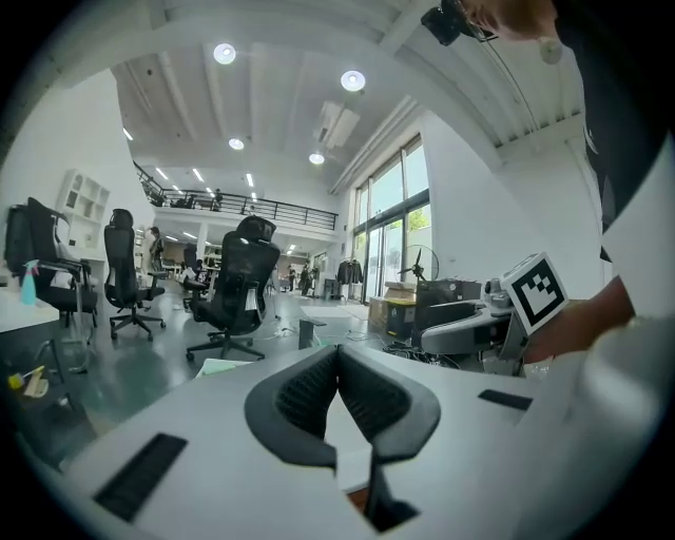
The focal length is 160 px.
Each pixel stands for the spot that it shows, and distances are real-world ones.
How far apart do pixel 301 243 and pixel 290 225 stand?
3.432ft

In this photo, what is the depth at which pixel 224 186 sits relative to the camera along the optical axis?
5.904 metres

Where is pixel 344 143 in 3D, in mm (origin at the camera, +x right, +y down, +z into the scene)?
(229, -4611, 5007)

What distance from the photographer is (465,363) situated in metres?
1.330

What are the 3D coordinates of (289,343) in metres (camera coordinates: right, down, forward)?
(-0.589, 0.908, 1.785)

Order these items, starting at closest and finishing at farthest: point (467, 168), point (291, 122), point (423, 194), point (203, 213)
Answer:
point (467, 168) < point (423, 194) < point (291, 122) < point (203, 213)

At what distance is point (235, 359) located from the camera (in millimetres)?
1181

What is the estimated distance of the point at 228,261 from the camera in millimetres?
940

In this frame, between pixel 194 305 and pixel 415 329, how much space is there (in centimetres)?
237.8

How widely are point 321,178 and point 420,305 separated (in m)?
7.376

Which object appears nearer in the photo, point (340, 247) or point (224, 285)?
point (224, 285)

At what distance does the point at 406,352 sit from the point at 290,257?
6992 millimetres

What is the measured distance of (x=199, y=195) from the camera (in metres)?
5.380

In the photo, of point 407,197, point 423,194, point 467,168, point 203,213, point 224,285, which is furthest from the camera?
point 203,213

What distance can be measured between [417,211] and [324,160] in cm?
494.9

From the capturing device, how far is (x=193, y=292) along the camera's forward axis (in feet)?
3.121

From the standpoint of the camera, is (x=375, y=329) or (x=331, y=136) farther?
(x=331, y=136)

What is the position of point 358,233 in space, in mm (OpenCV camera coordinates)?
(810, -1427, 6361)

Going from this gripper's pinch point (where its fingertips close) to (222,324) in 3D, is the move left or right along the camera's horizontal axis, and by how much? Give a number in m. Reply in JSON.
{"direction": "left", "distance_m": 0.820}

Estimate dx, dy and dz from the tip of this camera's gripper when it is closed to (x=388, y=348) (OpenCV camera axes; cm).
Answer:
(62.0, 94.4, 170.4)

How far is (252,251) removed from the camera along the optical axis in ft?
3.560

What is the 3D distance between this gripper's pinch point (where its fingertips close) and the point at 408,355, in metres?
1.737

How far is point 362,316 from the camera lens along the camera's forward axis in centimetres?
374.4

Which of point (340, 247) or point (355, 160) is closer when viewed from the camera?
point (355, 160)

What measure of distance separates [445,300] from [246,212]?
7.480 meters

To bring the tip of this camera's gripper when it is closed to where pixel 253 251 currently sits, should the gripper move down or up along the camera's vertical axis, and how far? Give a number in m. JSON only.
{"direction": "up", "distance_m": 0.180}

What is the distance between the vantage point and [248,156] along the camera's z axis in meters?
5.574
